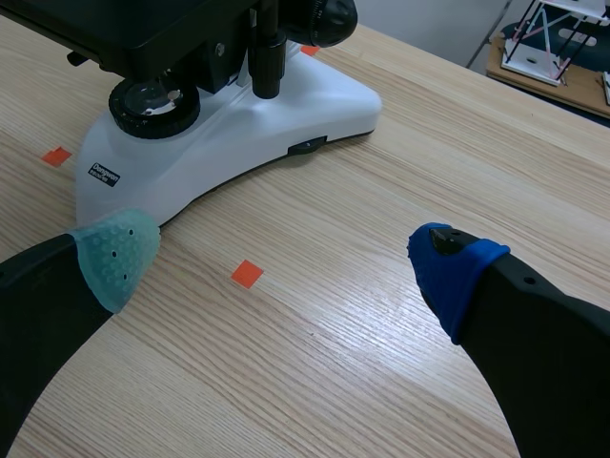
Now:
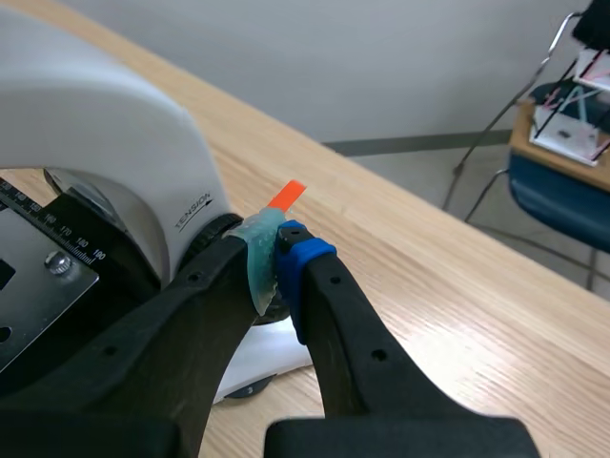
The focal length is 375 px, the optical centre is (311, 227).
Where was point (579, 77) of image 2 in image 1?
[544, 1]
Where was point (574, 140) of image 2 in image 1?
[540, 65]
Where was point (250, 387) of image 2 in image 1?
[308, 143]
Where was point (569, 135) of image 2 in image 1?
[535, 61]
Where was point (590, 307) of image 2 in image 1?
[562, 117]
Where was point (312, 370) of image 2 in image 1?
[352, 148]
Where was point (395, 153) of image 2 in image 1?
hidden
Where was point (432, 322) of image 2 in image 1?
[441, 122]
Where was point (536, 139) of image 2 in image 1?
[507, 64]
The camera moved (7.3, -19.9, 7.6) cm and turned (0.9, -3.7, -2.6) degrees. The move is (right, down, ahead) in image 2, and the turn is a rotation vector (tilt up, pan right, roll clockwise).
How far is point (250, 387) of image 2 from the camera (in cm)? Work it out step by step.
Match in image 1: (308, 143)
Lens distortion: small
Without the rotation = (308, 143) rotated by (-0.9, 3.7, 2.6) degrees = (336, 150)
Disparity in y = 150 - 387 = -237 px
Pixels from centre = 150 - 227 = -77 px
Depth = (focal length · move down - pixels from centre · move ahead) / disparity = (375 · (-19.9) - (-77) · 7.6) / (-237) = (-7462.5 - (-585.2)) / (-237) = -6877.3 / (-237) = 29.0 cm
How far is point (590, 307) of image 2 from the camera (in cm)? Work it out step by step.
Match in image 1: (562, 117)
Lens distortion: small
Without the rotation = (562, 117) rotated by (-0.9, 3.7, 2.6) degrees = (602, 131)
Disparity in y = 131 - 307 = -176 px
Pixels from centre = 131 - 227 = -96 px
Depth = (focal length · move down - pixels from centre · move ahead) / disparity = (375 · (-19.9) - (-96) · 7.6) / (-176) = (-7462.5 - (-729.6)) / (-176) = -6732.9 / (-176) = 38.3 cm
